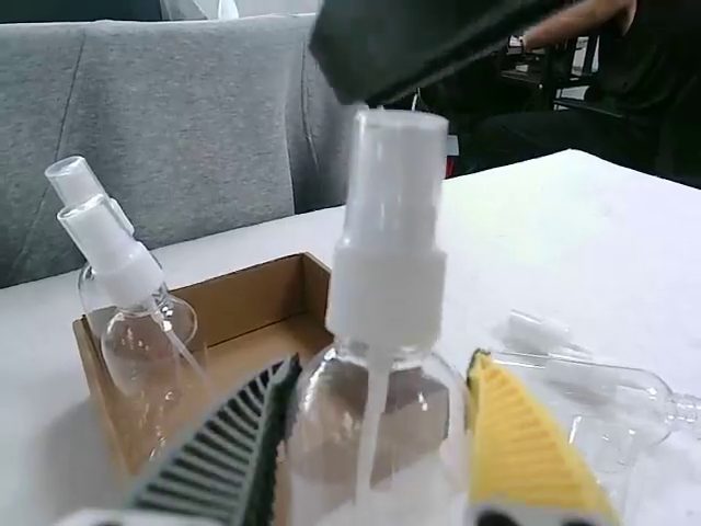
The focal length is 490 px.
What distance separates the bare bottle at (597, 396) from the camera?
Approximately 299 mm.
The upright bottle at (378, 429) vs the cardboard box at (257, 297), which is nearer the lens?
The upright bottle.
distance from camera to the spot at pixel (26, 482)?
Approximately 257 mm.
What's the range from the camera to the spot at pixel (533, 230)?
Approximately 500 mm.
At what distance from the camera does the spot at pixel (177, 160) appear?
Approximately 466 mm.
Tell me the distance between the upright bottle at (378, 429) and the spot at pixel (480, 247).
Approximately 397 mm.
